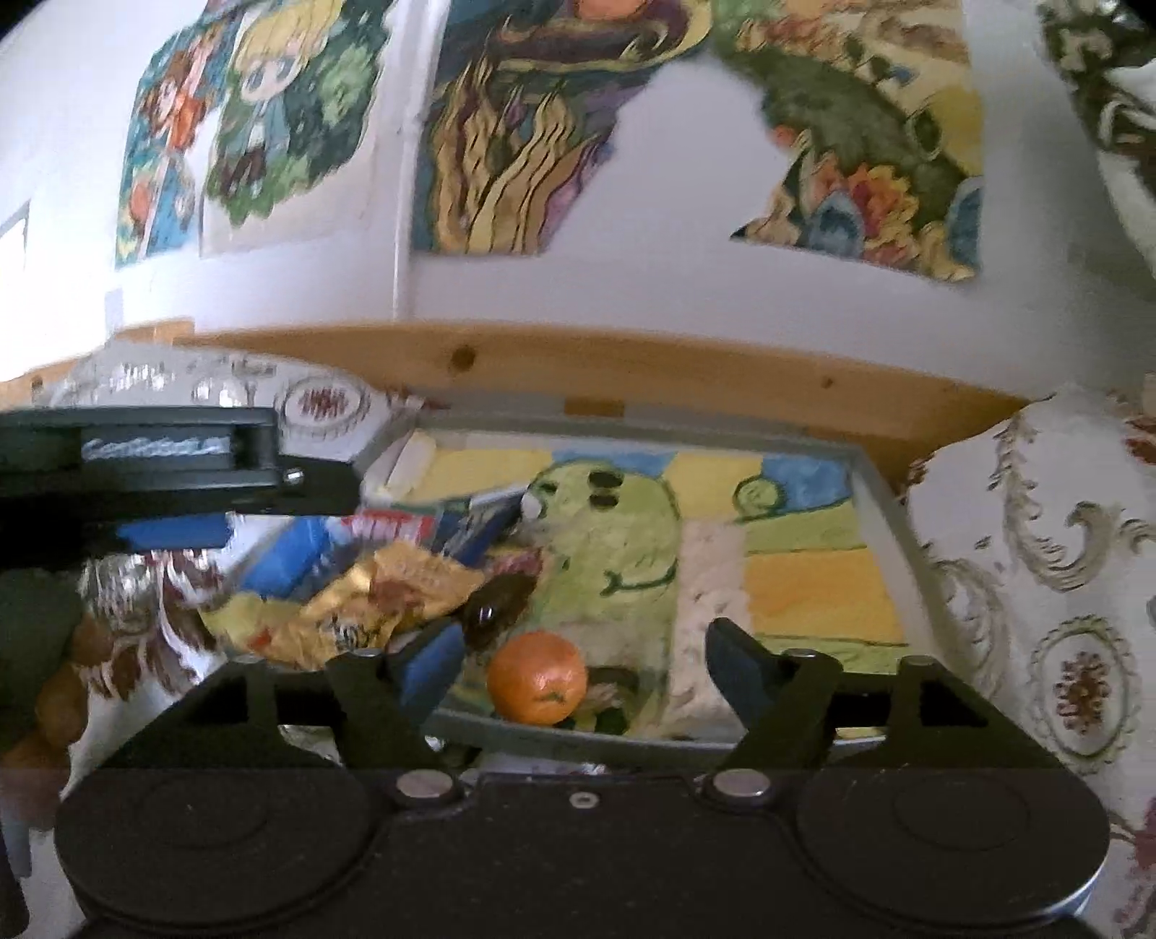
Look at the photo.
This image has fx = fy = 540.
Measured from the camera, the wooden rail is 41 cm away.
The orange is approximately 4 cm in width.
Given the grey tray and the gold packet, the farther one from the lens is the grey tray.
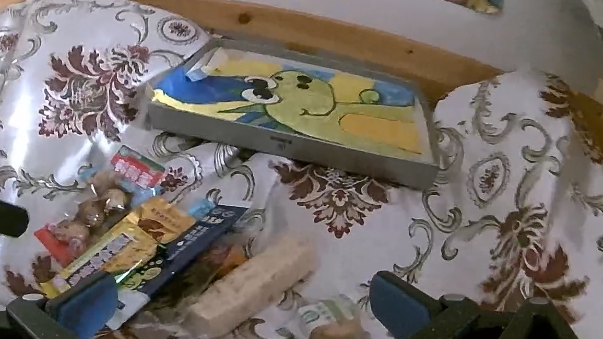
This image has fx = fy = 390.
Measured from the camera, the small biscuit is 28 cm away.
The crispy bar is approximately 4 cm in width.
